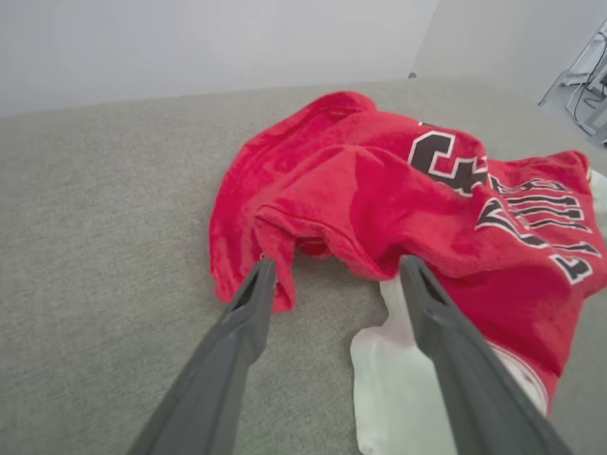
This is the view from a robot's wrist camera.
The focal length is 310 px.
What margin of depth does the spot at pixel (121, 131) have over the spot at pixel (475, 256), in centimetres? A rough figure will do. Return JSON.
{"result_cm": 11}
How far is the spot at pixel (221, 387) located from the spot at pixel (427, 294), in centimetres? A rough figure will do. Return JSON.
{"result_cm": 5}
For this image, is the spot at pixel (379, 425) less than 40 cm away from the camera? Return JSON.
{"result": true}
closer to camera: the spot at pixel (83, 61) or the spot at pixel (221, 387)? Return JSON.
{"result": "spot at pixel (221, 387)"}
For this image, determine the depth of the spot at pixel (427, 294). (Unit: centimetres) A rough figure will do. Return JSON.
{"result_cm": 8}
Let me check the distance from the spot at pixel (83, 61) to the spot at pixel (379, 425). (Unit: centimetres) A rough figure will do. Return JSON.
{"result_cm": 47}
